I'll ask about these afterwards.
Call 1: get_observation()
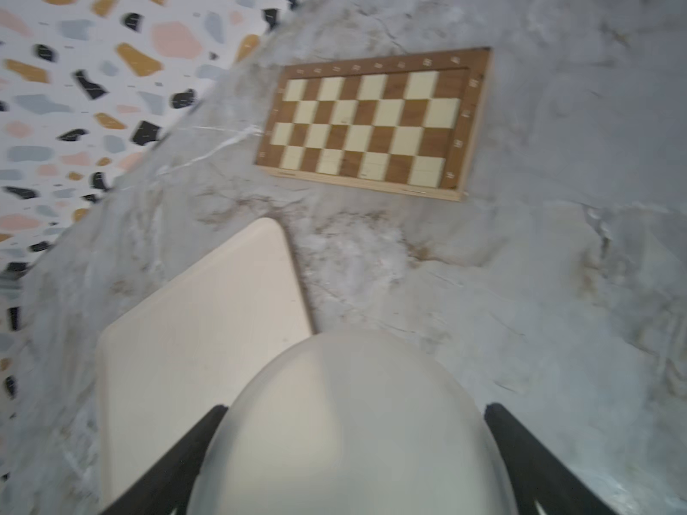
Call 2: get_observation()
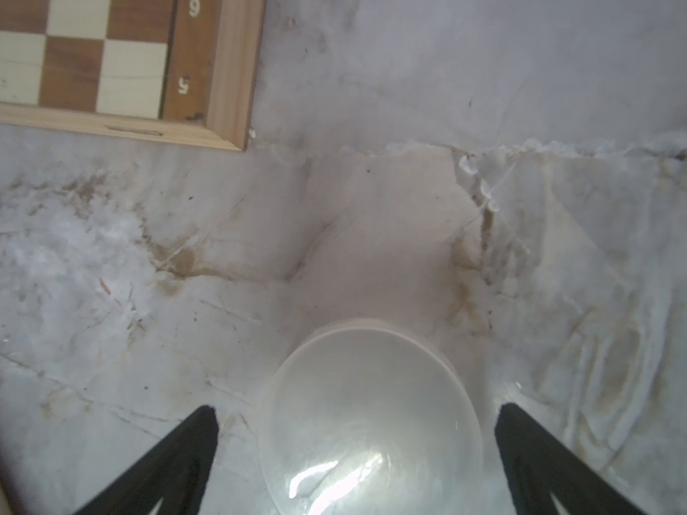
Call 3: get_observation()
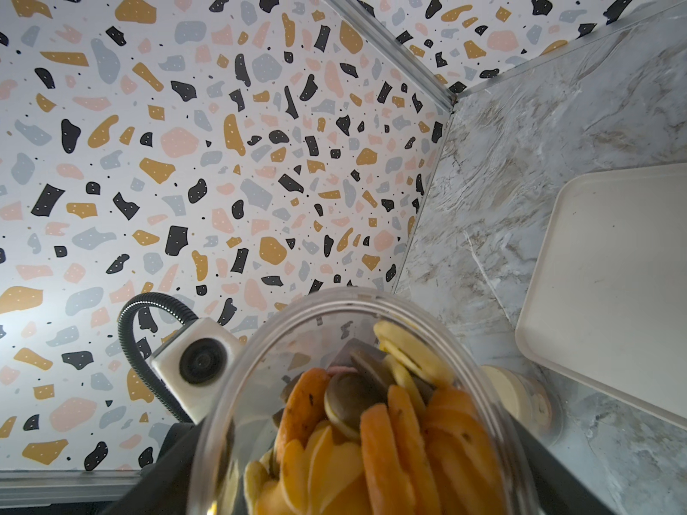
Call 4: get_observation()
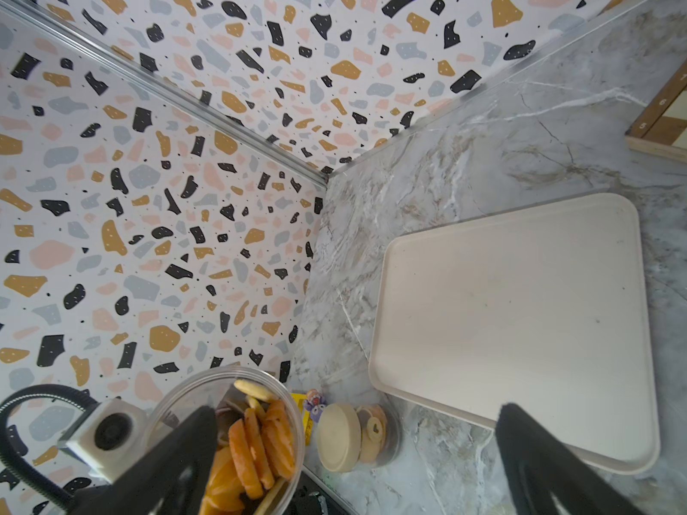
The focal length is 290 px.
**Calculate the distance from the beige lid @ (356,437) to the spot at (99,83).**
Around 33.8 in.

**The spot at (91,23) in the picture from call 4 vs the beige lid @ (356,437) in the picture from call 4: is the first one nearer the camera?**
nope

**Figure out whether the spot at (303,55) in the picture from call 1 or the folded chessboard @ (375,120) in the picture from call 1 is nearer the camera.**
Closer: the folded chessboard @ (375,120) in the picture from call 1

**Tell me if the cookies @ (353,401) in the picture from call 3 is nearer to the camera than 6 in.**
yep

